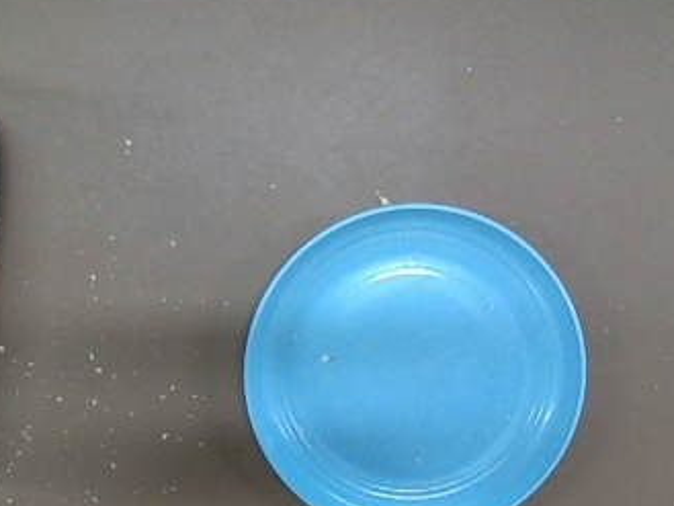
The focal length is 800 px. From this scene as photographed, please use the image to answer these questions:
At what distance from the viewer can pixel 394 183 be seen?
478 mm

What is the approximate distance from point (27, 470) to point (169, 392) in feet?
0.33

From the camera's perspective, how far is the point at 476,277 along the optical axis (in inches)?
18.53

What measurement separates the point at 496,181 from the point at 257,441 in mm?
214

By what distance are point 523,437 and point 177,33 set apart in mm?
315

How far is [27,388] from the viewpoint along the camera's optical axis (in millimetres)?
473

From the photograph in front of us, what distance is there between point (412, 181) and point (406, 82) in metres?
0.06

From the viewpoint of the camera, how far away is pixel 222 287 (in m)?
0.48

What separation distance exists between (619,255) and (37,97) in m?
0.36

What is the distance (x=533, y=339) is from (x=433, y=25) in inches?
7.66

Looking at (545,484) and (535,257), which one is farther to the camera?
(545,484)

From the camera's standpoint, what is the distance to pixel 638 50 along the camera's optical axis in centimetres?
48.0

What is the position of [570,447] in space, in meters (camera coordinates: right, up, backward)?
(0.145, -0.121, -0.491)

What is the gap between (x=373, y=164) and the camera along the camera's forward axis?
0.48 meters

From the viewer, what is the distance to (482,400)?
0.48 meters

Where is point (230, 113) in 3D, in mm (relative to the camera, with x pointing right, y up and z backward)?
(-63, 82, -471)

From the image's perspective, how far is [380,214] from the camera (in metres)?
0.46

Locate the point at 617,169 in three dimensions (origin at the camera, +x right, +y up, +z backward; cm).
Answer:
(16.9, 5.1, -48.3)

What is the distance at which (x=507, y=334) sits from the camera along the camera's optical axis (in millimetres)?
474
